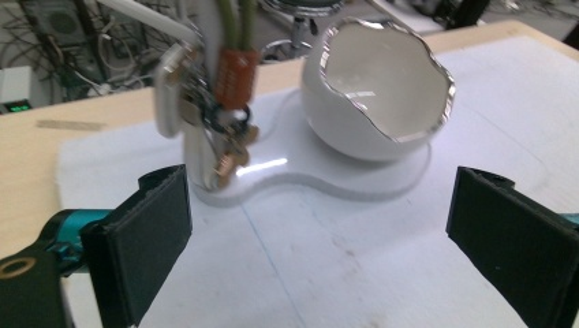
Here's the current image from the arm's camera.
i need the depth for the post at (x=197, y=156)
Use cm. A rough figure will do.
21 centimetres.
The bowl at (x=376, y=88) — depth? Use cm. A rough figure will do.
Roughly 31 centimetres from the viewpoint.
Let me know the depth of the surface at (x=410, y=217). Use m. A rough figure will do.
Around 0.27 metres.
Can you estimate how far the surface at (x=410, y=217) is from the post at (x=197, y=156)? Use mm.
Approximately 194 millimetres.
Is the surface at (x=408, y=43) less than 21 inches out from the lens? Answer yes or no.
yes
